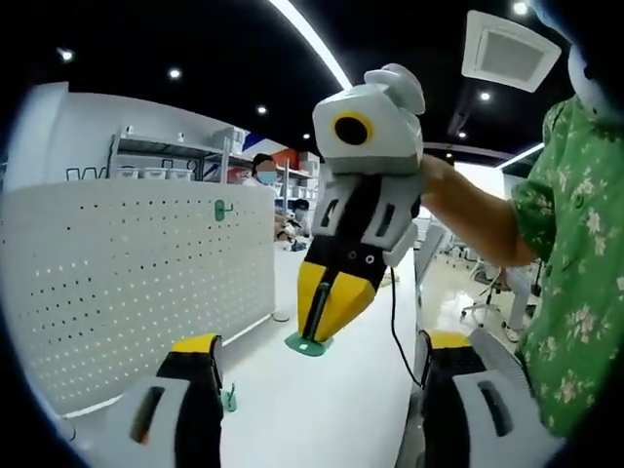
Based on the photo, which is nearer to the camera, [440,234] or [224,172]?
[440,234]

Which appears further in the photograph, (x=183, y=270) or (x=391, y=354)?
(x=391, y=354)

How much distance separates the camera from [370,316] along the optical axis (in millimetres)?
601

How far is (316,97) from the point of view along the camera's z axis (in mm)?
2834

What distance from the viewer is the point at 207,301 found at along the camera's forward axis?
0.373 metres

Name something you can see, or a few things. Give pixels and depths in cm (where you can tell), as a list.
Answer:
- white table (323, 410): 25.7 cm
- sleeve (535, 216)
- spare hook (230, 398): 25.3 cm
- green hook assembly (308, 343): 11.4 cm
- pegboard (136, 283)

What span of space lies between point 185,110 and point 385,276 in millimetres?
3340

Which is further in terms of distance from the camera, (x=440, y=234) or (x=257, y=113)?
(x=257, y=113)

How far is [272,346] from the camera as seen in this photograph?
43.7cm

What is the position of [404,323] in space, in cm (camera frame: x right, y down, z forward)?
(26.2, 25.3, 54.4)

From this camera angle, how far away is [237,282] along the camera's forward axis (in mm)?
454

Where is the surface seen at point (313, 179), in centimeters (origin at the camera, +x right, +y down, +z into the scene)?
(-8.8, -147.6, 500.7)

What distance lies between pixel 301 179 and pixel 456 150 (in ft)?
13.870

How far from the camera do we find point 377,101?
99 millimetres

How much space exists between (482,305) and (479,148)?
4.002m

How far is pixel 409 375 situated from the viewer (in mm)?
328

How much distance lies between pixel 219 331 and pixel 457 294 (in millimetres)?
3010

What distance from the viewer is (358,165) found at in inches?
5.75
